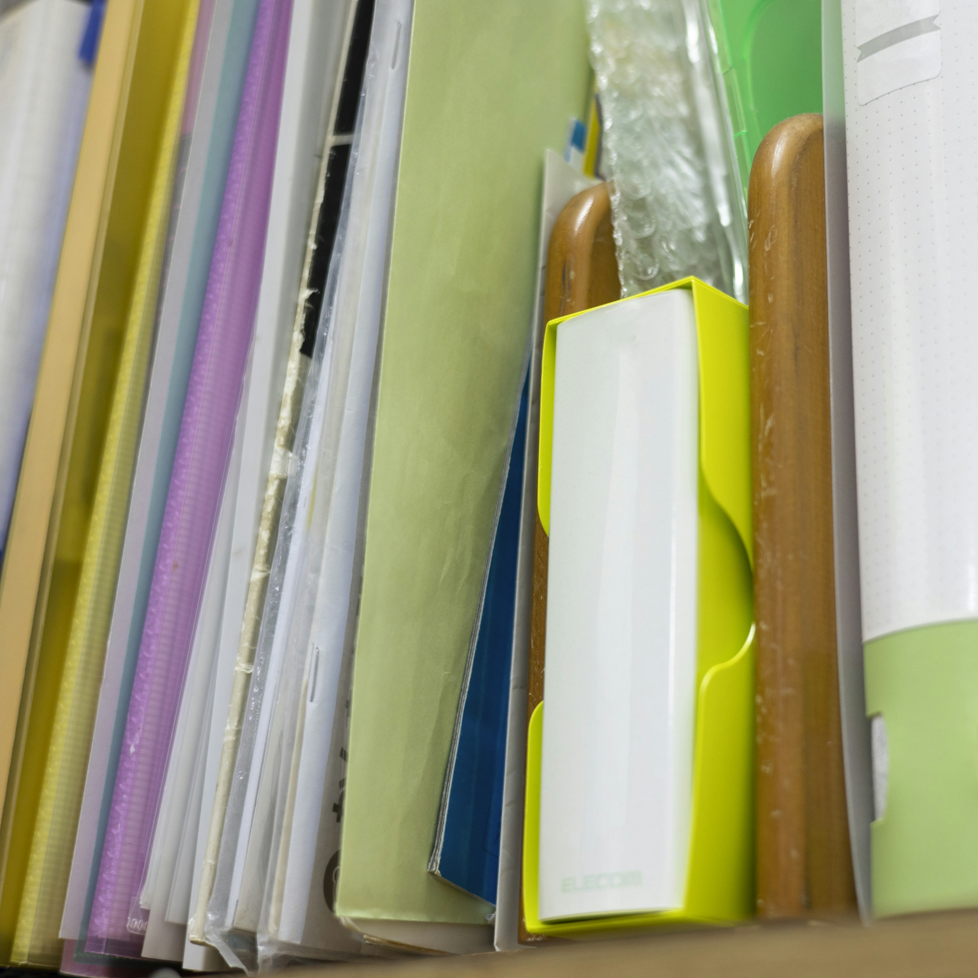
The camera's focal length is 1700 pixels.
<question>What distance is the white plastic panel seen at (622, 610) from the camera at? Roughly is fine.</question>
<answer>375 millimetres</answer>
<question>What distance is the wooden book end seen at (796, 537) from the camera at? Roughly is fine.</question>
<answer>372 millimetres</answer>
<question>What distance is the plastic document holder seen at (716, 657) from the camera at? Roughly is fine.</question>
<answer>369 millimetres</answer>
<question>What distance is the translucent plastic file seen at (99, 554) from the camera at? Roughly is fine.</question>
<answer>471 millimetres</answer>
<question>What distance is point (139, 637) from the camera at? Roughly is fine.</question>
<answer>462 millimetres</answer>
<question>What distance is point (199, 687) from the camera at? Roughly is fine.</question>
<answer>440 millimetres</answer>
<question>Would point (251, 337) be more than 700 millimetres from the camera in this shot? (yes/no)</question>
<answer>no</answer>
